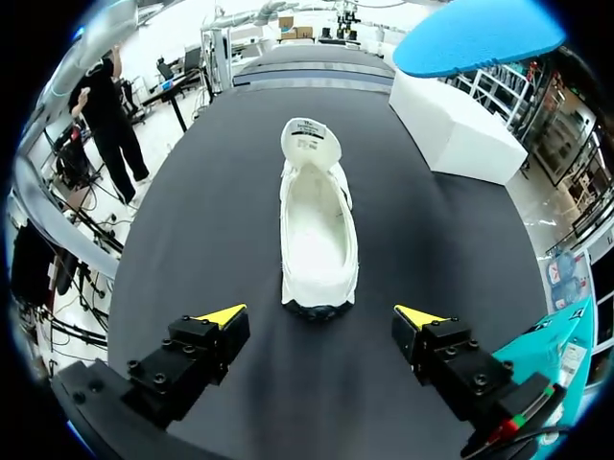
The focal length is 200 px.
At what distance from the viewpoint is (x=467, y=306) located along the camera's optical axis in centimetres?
24.9

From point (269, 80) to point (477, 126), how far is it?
3.375 ft

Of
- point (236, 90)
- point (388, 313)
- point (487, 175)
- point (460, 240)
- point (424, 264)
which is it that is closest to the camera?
point (388, 313)

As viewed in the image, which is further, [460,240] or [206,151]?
[206,151]

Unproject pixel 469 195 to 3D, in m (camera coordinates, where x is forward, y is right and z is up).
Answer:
(0.368, 0.343, 0.095)

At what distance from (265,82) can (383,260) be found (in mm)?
867

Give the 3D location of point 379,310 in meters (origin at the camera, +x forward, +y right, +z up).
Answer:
(0.251, 0.078, -0.100)

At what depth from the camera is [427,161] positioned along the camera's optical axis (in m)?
0.41

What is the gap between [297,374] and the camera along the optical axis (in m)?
0.21

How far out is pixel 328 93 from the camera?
58.7 cm

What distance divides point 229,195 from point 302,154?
19.9cm

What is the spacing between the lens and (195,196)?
1.102 ft

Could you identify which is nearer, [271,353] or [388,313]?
[271,353]

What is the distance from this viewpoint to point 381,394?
193mm

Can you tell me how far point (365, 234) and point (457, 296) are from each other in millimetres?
185

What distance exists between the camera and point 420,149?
425mm

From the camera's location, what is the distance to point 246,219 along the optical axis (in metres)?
0.31

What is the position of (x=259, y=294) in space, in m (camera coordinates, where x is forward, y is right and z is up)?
(0.255, -0.083, -0.080)

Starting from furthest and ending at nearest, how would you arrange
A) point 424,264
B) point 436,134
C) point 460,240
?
point 436,134, point 460,240, point 424,264

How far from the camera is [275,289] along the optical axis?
0.26m

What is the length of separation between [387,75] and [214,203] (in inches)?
45.52

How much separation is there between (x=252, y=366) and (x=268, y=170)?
1.111 feet

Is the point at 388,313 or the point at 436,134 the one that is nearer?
the point at 388,313
